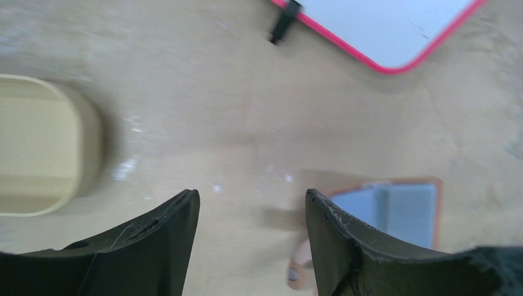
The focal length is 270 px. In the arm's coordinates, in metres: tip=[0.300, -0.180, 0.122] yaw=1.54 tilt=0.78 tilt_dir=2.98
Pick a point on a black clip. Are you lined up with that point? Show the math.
Black clip: pixel (287, 16)
Spot straight below the gripper: (242, 169)
Offset right in the picture ≈ 0.036 m
Offset up in the picture ≈ 0.130 m
Picture right, in the arm's axes = (cos(yaw), sin(yaw)) = (cos(1.54), sin(1.54)) = (0.031, 1.000)
Picture up, in the arm's axes = (-sin(yaw), cos(yaw)) = (-1.000, 0.031)
Move = offset right * picture right + offset up * picture up = 0.036 * (0.031, 1.000) + 0.130 * (-1.000, 0.031) = (-0.129, 0.040) m
Target = tip + move = (0.300, -0.180) + (-0.129, 0.040) = (0.171, -0.140) m
Length of the move = sqrt((-0.129)^2 + 0.040^2) = 0.135 m
Lined up (within 0.02 m)? 0.135 >= 0.02, so no
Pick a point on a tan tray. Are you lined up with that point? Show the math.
Tan tray: pixel (49, 119)
Spot straight below the gripper: (242, 169)
Offset right in the picture ≈ -0.170 m
Offset up in the picture ≈ 0.047 m
Picture right, in the arm's axes = (cos(yaw), sin(yaw)) = (cos(1.54), sin(1.54)) = (0.031, 1.000)
Picture up, in the arm's axes = (-sin(yaw), cos(yaw)) = (-1.000, 0.031)
Move = offset right * picture right + offset up * picture up = -0.170 * (0.031, 1.000) + 0.047 * (-1.000, 0.031) = (-0.052, -0.169) m
Target = tip + move = (0.300, -0.180) + (-0.052, -0.169) = (0.248, -0.349) m
Length of the move = sqrt((-0.052)^2 + (-0.169)^2) = 0.177 m
Lined up (within 0.02 m)? 0.177 >= 0.02, so no
